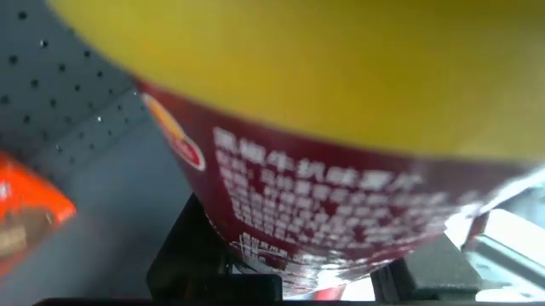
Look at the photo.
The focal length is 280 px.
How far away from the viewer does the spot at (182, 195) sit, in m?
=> 0.32 m
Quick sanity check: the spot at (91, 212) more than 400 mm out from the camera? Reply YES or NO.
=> NO
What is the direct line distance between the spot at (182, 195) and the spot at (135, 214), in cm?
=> 5 cm
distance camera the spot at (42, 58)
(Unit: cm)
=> 24 cm
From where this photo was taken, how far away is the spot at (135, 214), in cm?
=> 30 cm
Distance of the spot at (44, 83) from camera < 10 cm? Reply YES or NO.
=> NO
